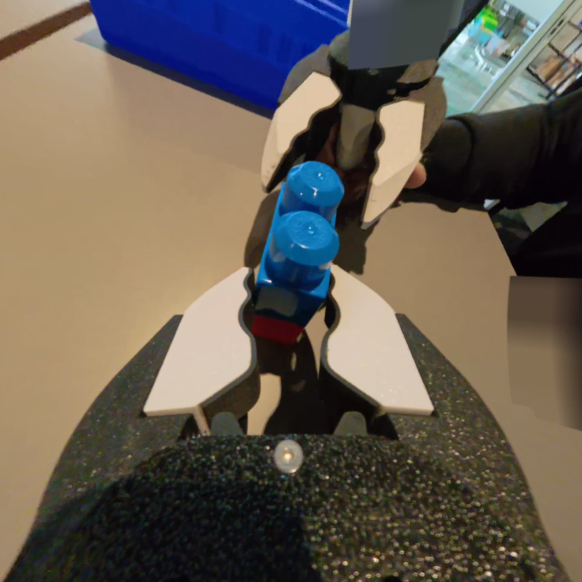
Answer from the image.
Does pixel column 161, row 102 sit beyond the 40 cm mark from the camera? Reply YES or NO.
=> NO
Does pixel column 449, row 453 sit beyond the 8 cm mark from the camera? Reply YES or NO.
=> NO
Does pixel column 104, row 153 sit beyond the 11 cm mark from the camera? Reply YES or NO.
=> YES
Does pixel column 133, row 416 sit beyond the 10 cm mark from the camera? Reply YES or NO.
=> NO
